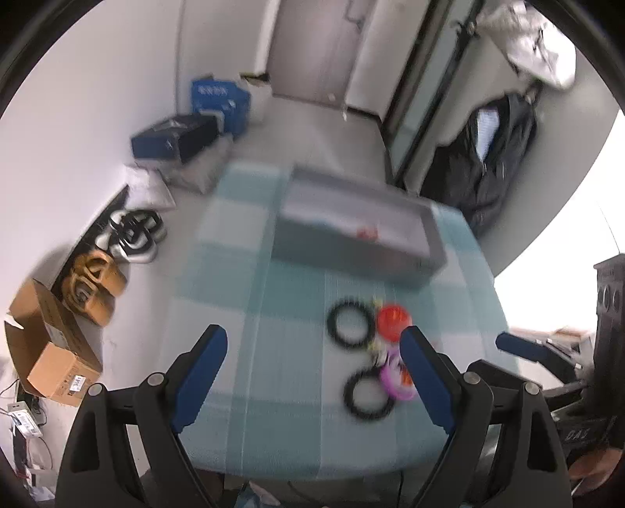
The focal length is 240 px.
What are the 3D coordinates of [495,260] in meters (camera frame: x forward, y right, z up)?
(0.481, 0.465, 0.015)

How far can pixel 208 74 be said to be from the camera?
39.30 inches

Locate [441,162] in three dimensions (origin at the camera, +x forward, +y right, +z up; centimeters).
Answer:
(54.0, 35.2, 28.1)

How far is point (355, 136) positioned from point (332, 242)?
1.743 metres

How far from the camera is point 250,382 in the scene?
0.175m

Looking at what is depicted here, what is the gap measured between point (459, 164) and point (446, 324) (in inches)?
16.30

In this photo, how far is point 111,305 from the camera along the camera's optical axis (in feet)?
1.725

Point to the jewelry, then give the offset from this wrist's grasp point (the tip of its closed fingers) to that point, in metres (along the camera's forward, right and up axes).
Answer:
(349, 324), offset (0.096, 0.036, -0.022)

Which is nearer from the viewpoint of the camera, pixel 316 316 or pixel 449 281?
pixel 316 316

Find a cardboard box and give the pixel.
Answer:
(51,351)

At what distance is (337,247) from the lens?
225mm

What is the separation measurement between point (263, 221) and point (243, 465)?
9.96 inches

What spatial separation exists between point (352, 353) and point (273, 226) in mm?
166

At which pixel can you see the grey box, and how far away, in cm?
(351, 250), 22.5 cm

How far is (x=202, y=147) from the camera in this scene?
863 millimetres

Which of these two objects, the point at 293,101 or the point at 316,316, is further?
the point at 293,101

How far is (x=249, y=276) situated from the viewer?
0.761 feet

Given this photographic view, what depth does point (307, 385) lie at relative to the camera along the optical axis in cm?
18.4

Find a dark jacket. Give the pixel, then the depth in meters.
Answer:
(488, 164), 0.407 meters

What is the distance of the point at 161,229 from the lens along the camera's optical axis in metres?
0.692
